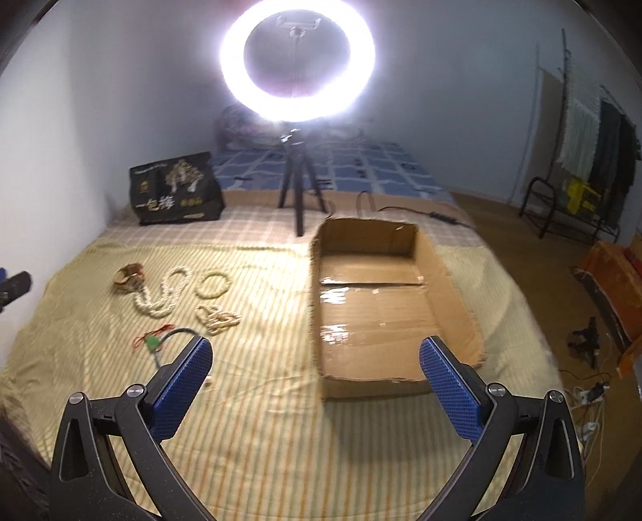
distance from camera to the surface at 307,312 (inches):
12.4
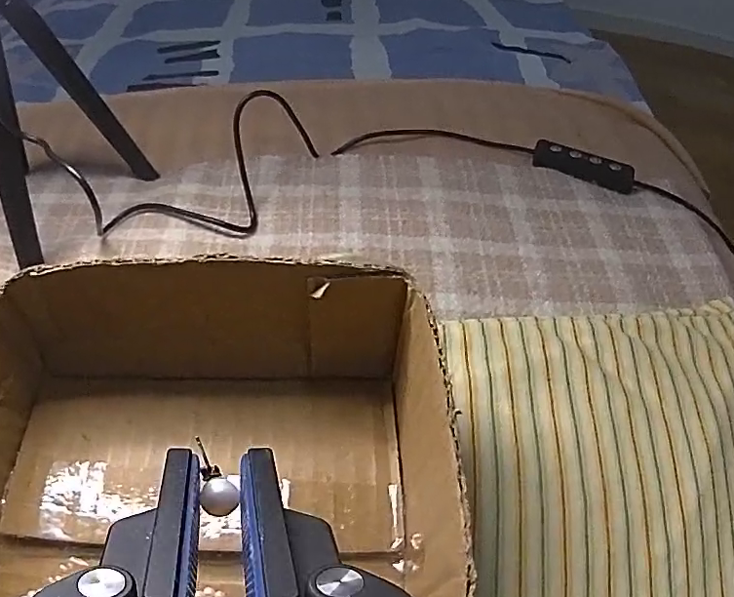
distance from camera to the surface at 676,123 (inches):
44.7
